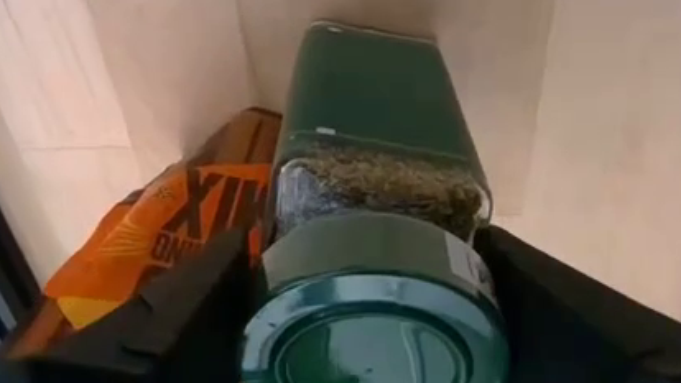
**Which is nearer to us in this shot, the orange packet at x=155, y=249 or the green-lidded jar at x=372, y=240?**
The green-lidded jar

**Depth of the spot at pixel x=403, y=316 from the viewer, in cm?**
Around 8.0 cm

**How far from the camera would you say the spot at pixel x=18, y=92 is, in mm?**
Around 180 mm

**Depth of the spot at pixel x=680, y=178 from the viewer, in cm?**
Around 18.7 cm

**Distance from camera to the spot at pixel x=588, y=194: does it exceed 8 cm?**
Yes

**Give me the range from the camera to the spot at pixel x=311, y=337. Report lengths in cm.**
Around 8.4 cm

